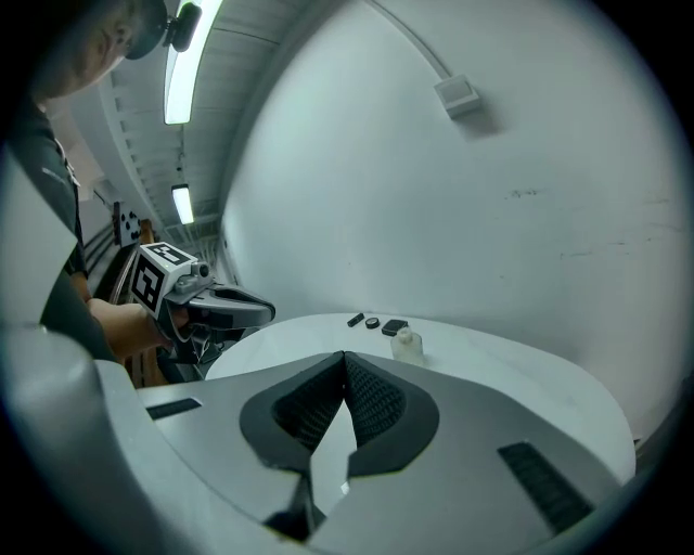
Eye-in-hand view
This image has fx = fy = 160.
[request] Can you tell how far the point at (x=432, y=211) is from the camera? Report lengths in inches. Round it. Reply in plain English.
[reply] From the lens, the point at (x=432, y=211) is about 16in away.
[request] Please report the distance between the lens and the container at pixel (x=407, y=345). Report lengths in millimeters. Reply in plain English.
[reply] The range from the camera to the container at pixel (x=407, y=345) is 308mm.
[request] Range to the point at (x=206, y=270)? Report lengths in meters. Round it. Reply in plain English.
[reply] The camera is separated from the point at (x=206, y=270) by 0.20m.
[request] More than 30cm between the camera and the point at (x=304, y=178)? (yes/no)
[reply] yes
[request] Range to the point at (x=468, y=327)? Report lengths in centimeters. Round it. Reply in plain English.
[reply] The camera sees the point at (x=468, y=327) at a depth of 41cm.
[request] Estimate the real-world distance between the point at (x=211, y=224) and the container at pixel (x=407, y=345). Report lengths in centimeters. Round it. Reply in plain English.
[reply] From the point at (x=211, y=224) to the container at pixel (x=407, y=345) it is 425cm.
